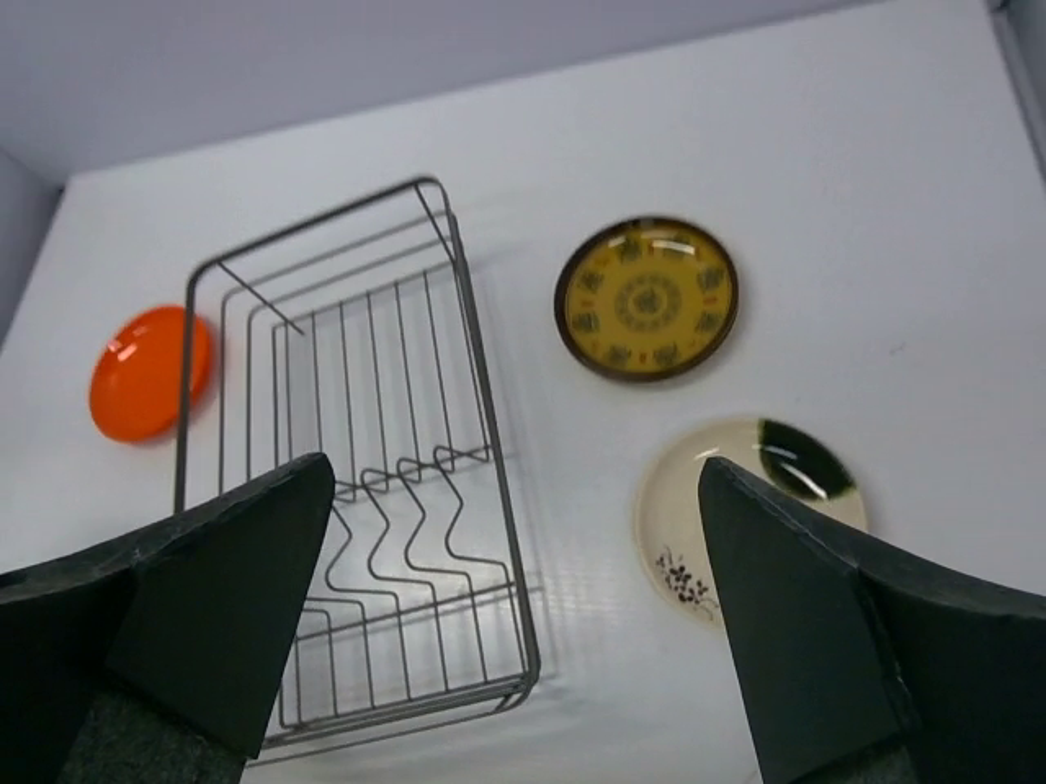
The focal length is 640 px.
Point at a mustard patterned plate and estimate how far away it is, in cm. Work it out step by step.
Location: (648, 289)
Opposite edges: (554, 299), (737, 299)
Apparent span = 737 − 554 = 183 px
True span ≈ 14.9 cm
Depth = focal length × true span ÷ apparent span = 640 × 14.9 ÷ 183 = 52.1 cm
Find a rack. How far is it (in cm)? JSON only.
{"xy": [344, 314], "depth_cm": 63.5}
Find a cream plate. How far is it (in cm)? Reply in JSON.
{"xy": [778, 453], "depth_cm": 46.2}
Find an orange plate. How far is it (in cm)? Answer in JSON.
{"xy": [136, 379], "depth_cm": 67.9}
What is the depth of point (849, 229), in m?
0.52
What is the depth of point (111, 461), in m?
0.65
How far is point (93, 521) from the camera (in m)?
0.63
